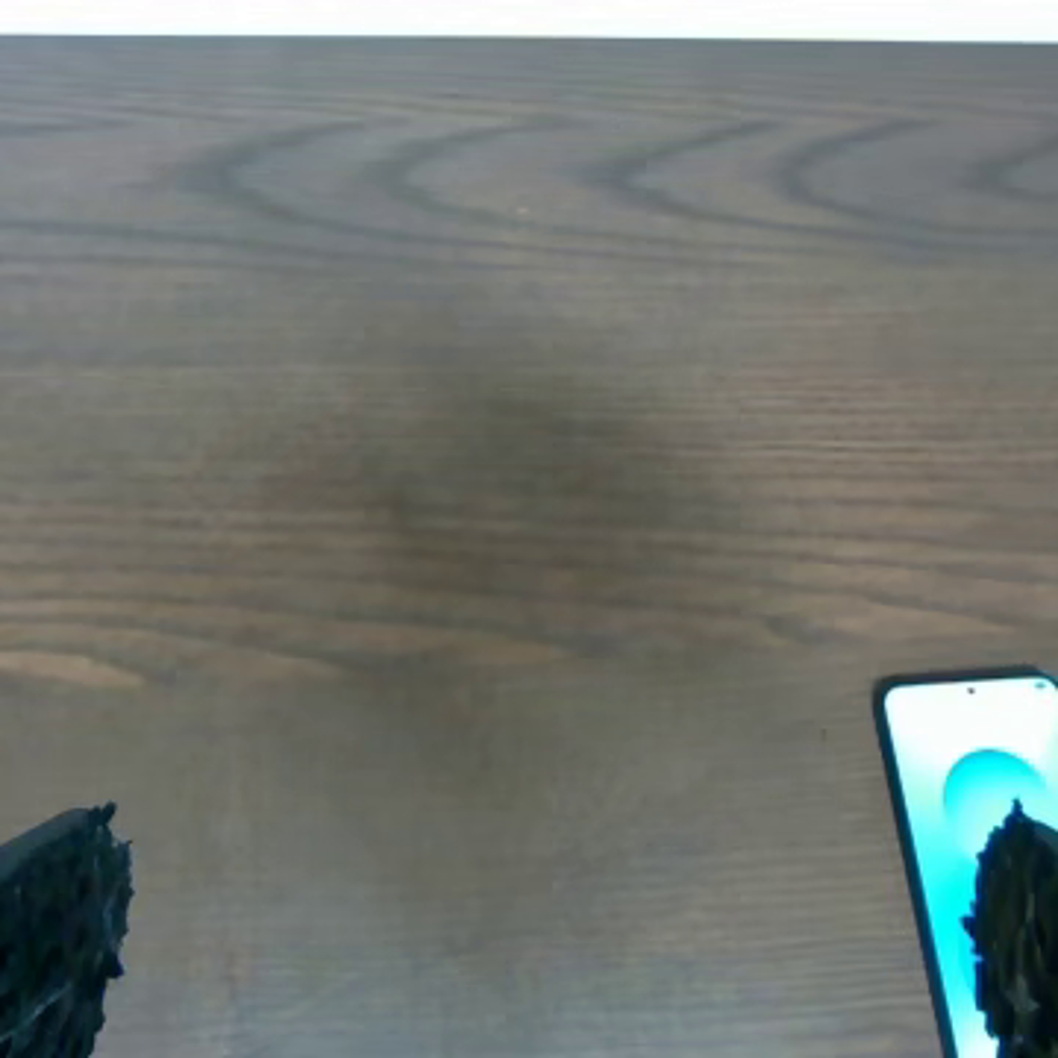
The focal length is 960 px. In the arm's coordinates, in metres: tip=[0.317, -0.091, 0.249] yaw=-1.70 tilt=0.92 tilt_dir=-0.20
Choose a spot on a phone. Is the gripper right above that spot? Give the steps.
Phone: pixel (980, 747)
Spot straight below the gripper: (483, 960)
Gap right in the picture ≈ 0.186 m
Gap up in the picture ≈ 0.075 m
Picture right, in the arm's axes = (cos(yaw), sin(yaw)) = (cos(-1.70), sin(-1.70)) = (-0.129, -0.992)
Picture up, in the arm's axes = (-sin(yaw), cos(yaw)) = (0.992, -0.129)
Move = gap right × picture right + gap up × picture up = 0.186 × (-0.129, -0.992) + 0.075 × (0.992, -0.129) = (0.050, -0.194) m
New position = tip + move = (0.317, -0.091) + (0.050, -0.194) = (0.367, -0.285) m
Distance to move = √(0.050² + (-0.194)²) = 0.200 m
Lined up (within 0.02 m)? 0.200 ≥ 0.02, so no
